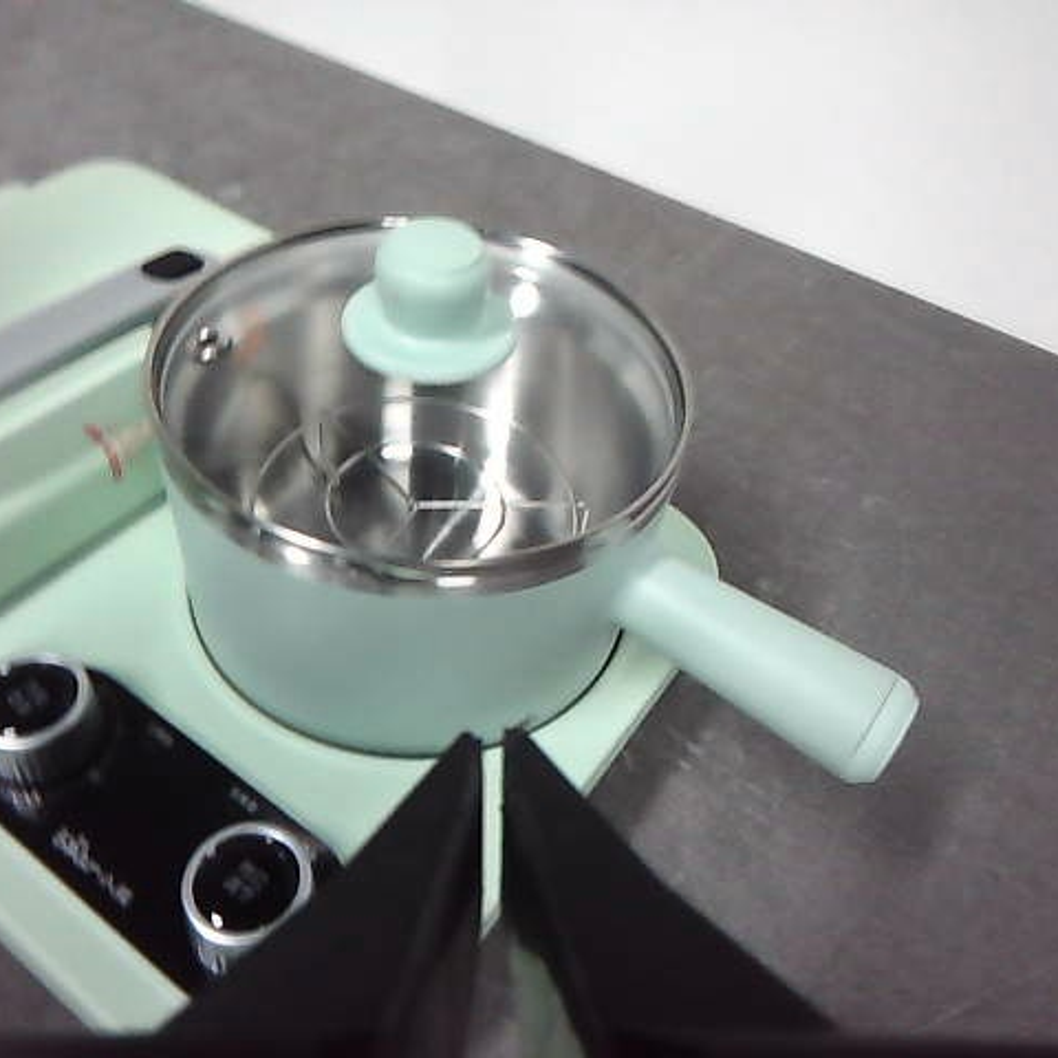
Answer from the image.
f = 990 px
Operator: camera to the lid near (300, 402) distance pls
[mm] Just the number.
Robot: 319
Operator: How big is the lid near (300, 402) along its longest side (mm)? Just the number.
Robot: 151
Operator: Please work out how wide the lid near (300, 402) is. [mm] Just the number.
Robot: 96
